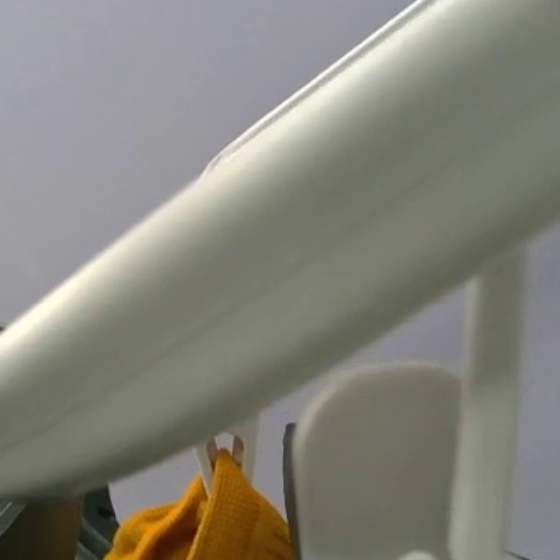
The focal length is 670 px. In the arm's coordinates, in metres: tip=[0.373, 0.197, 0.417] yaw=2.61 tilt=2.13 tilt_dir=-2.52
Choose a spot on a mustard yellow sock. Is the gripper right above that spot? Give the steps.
Mustard yellow sock: at (207, 559)
Going straight down, the gripper lands at: (222, 480)
Error right in the picture ≈ -0.011 m
Error up in the picture ≈ -0.004 m
Picture right, in the arm's axes = (cos(yaw), sin(yaw)) = (cos(2.61), sin(2.61)) = (-0.862, 0.507)
Picture up, in the arm's axes = (-sin(yaw), cos(yaw)) = (-0.507, -0.862)
Move = error right · picture right + error up · picture up = -0.011 · (-0.862, 0.507) + (-0.004) · (-0.507, -0.862) = (0.012, -0.002) m
Target = tip + move = (0.373, 0.197) + (0.012, -0.002) = (0.385, 0.195) m
Distance to move = √(0.012² + (-0.002)²) = 0.012 m
Lined up (within 0.02 m)? 0.012 < 0.02, so yes
